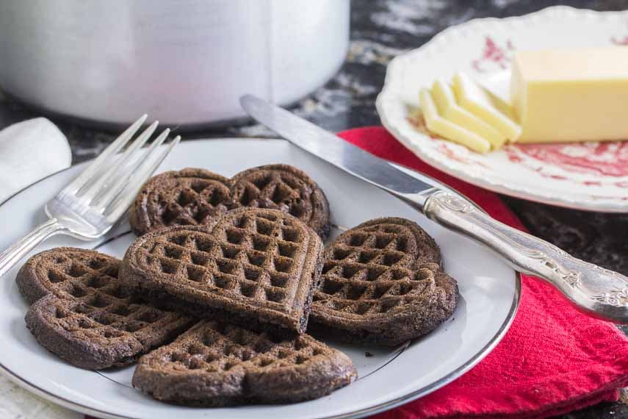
Width across the fork tine at (104,156), please. In mm, please. Roughly is fine. approx. 4 mm
Of the chocolate waffle at (241,369) and the fork tine at (104,156), which sits deeper in the scene? the fork tine
The butter slice at (449,126): how long? In mm, please. Roughly is fine. approx. 45 mm
